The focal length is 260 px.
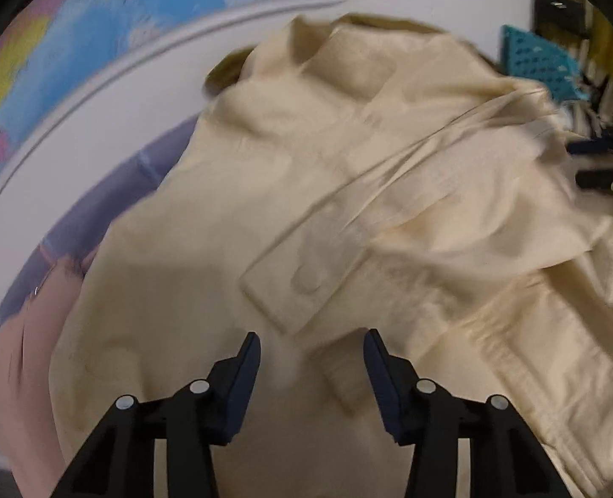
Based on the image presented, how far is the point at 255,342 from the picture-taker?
106mm

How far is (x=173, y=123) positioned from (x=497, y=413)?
33.3 cm

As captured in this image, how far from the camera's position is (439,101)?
0.195 metres

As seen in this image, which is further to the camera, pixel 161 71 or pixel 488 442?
pixel 161 71

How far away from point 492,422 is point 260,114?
0.238 m

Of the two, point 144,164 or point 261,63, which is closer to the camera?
point 261,63

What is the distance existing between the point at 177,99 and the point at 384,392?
31.2 cm

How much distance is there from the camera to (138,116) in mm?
212

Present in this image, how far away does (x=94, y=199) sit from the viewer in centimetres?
21.4

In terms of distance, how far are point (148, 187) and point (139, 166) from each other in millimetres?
27

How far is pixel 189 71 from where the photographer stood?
0.214m

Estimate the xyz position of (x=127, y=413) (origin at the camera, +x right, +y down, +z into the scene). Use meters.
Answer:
(-0.058, 0.050, 0.056)

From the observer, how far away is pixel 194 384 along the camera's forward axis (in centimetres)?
7.3

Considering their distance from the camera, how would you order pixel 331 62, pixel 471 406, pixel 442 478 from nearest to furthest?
pixel 442 478 → pixel 471 406 → pixel 331 62

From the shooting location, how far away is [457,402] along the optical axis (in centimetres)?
6.4

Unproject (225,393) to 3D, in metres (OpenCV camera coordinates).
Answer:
(-0.027, 0.046, 0.073)

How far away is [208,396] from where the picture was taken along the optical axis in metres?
0.070

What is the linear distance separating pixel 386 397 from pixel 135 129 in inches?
12.42

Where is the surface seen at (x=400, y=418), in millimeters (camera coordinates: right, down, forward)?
(29, 51, 64)

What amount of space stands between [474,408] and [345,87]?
0.247 metres

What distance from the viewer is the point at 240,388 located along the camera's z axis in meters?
0.081

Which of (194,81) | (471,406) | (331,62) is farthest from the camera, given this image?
(194,81)

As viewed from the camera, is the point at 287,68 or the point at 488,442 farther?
the point at 287,68
